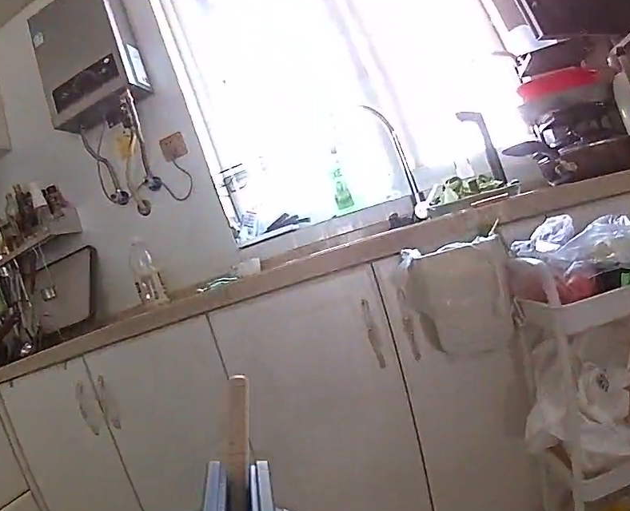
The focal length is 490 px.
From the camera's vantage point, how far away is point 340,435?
1008mm

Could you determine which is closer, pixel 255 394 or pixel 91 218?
pixel 255 394

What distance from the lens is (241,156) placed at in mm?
1675

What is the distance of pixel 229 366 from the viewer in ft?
3.45

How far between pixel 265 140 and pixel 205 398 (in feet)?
3.08

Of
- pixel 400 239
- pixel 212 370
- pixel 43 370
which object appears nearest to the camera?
pixel 400 239

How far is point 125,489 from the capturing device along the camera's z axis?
112.1 centimetres

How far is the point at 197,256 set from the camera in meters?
1.62

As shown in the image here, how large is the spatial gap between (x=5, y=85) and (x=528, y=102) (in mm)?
2012

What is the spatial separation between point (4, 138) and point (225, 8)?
41.33 inches

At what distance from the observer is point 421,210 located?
131.5cm

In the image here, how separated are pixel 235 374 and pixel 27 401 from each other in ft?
2.15

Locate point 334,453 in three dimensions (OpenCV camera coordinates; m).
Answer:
(0.050, 0.426, 1.012)

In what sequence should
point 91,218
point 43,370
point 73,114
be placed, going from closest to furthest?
point 43,370, point 73,114, point 91,218

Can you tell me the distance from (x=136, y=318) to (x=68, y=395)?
0.32 meters

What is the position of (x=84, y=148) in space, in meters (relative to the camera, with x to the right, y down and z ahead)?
(-0.841, -0.436, 1.686)

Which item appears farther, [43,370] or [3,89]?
[3,89]

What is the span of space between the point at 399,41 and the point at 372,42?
9.3 centimetres

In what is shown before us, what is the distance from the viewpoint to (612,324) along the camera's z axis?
65.8 centimetres

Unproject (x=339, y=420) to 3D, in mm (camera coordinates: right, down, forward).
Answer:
(57, 348, 1007)

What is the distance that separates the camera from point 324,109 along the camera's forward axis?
1.62 metres

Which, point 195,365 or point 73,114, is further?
point 73,114

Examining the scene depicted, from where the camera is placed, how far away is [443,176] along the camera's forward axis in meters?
1.49
